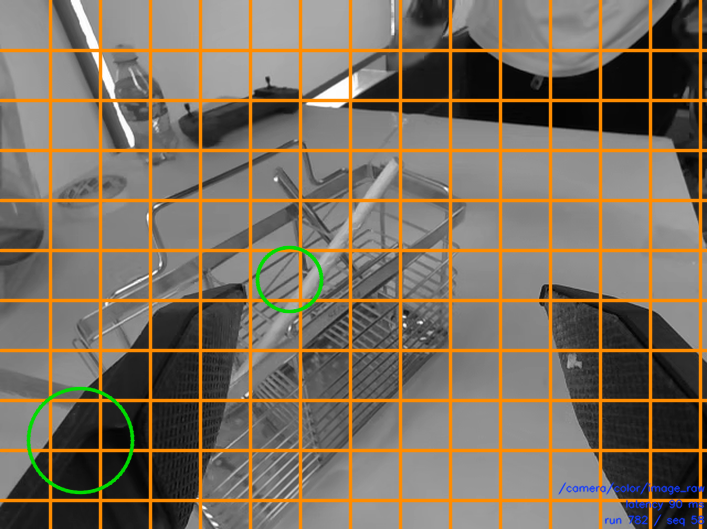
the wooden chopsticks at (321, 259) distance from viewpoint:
0.166 m.
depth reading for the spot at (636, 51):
0.726 m.
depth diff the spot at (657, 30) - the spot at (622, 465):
0.629 m.
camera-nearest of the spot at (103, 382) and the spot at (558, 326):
The spot at (103, 382).
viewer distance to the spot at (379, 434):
0.288 m.
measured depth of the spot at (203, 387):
0.077 m.
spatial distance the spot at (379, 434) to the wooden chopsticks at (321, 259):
0.170 m.
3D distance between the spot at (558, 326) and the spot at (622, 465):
0.031 m.
